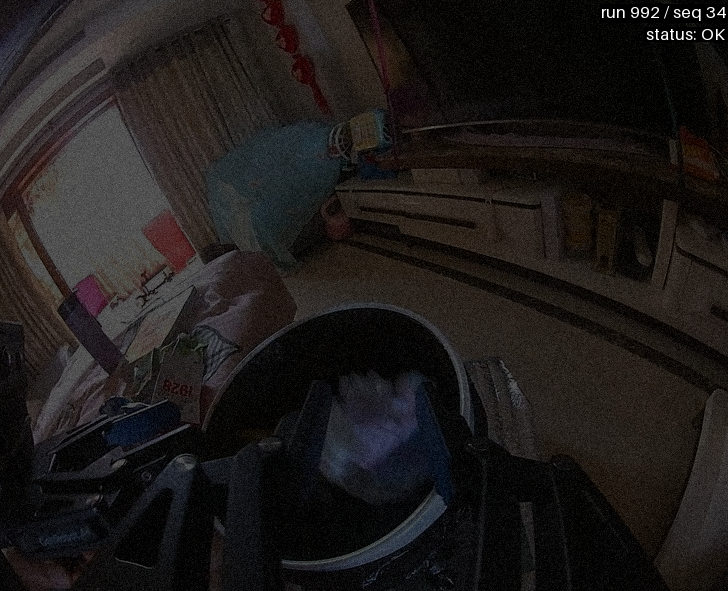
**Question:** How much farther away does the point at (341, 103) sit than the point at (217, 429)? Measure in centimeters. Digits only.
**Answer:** 114.2

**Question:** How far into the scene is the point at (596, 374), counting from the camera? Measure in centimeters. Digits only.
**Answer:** 51.1

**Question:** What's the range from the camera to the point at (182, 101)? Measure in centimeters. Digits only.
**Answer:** 141.5

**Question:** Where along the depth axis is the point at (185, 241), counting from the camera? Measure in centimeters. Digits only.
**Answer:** 264.2

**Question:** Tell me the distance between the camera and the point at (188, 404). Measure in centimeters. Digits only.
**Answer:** 20.0

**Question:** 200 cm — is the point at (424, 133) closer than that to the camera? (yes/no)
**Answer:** yes

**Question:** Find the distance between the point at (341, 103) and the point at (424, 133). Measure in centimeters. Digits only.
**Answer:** 59.9

